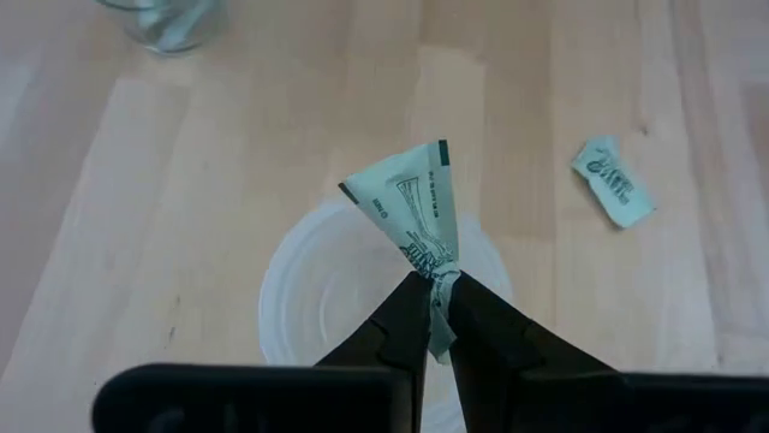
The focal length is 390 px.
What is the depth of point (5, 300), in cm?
19.6
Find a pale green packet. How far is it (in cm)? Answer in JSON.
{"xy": [618, 188], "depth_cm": 24.2}
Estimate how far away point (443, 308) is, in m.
0.10
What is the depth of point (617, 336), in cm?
21.8
